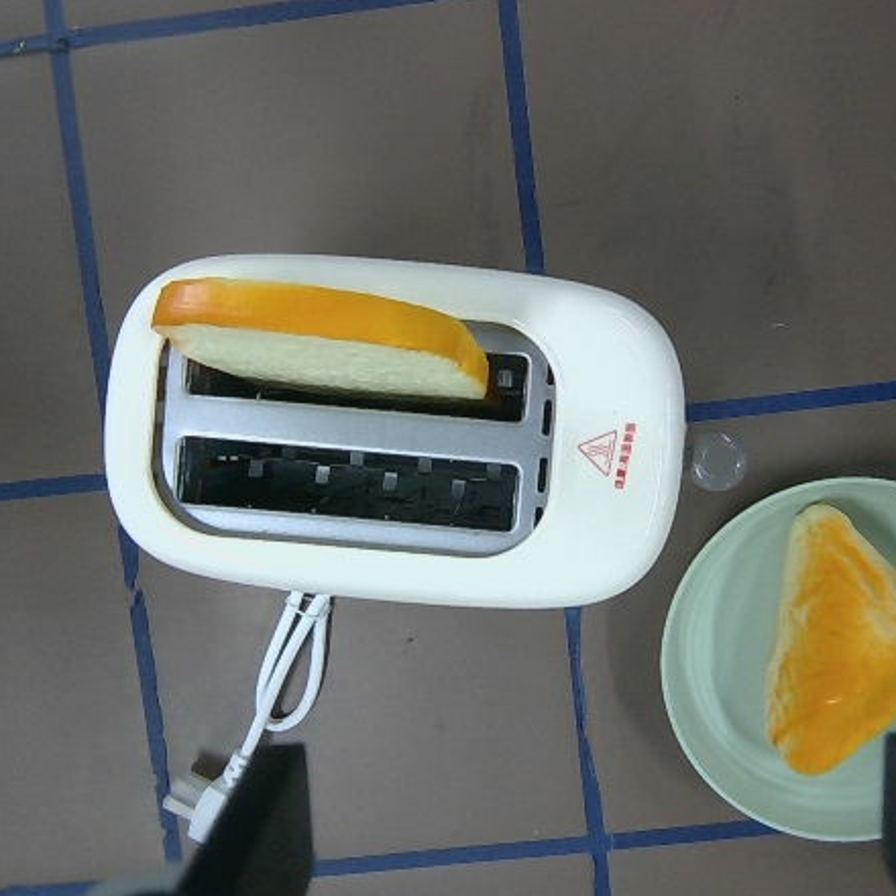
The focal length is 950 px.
Query: For the toaster at pixel [530, 495], give the up-or-down offset from the gripper's boresight in the wrist image. Roughly is fine. Use a full sentence.
Result: In the eye-in-hand camera, the up/down gap between the gripper's aim and the toaster at pixel [530, 495] is 5mm up.
Query: Project the fingertip-to-toaster at pixel [530, 495] vector onto the approach axis: how long is it? Roughly is fine. Use a full sentence.
Result: Measured along the approach axis, the fingertips are short of the toaster at pixel [530, 495] by 202mm.
